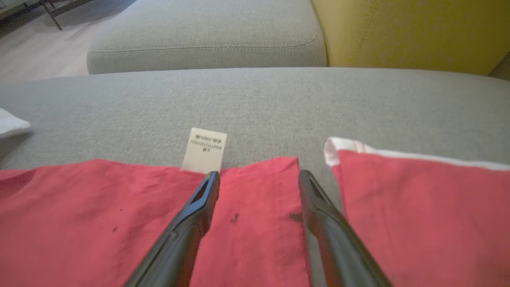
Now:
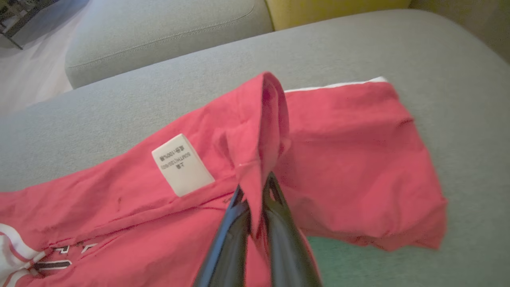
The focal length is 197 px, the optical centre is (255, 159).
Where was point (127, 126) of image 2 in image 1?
[130, 141]
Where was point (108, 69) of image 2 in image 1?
[134, 63]
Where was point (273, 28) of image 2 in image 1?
[328, 64]
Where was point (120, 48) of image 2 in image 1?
[155, 45]
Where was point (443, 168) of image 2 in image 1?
out of view
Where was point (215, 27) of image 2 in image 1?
[267, 48]
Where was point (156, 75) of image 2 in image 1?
[191, 81]
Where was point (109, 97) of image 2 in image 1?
[120, 94]
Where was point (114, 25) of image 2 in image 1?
[156, 21]
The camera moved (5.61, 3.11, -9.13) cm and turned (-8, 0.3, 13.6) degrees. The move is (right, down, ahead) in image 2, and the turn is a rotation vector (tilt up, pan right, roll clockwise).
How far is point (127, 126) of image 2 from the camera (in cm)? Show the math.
In image 1: (130, 141)
Lens distortion: small
With the camera's turn undone = (130, 141) rotated by (8, -0.3, -13.6) degrees = (123, 144)
Parallax in y = 144 - 126 = 18 px
Pixels from centre = 144 - 159 = -15 px
Depth = (focal length * move down - pixels from centre * move ahead) / parallax = (197 * 3.11 - (-15) * (-9.13)) / 18 = (612.67 - 136.95) / 18 = 475.72 / 18 = 26.4 cm
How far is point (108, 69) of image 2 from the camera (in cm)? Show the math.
In image 1: (134, 63)
Lens distortion: small
With the camera's turn undone = (134, 63) rotated by (8, -0.3, -13.6) degrees = (100, 61)
Parallax in x = 100 - 108 = -8 px, too small to triangulate
Depth: about 47.4 cm
